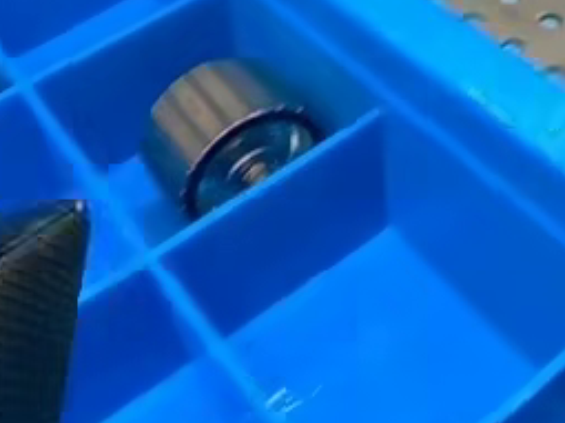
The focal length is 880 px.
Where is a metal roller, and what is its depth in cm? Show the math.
Location: (224, 127)
Opposite edges: (154, 174), (283, 88)
Span in pixels = sqrt((283 - 154)**2 + (174 - 88)**2) = 155 px
True span ~ 3.1 cm
Depth = focal length * true span / span in pixels = 880 * 3.1 / 155 = 17.6 cm
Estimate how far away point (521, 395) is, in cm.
11.8
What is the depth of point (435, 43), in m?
0.14
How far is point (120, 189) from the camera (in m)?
0.20
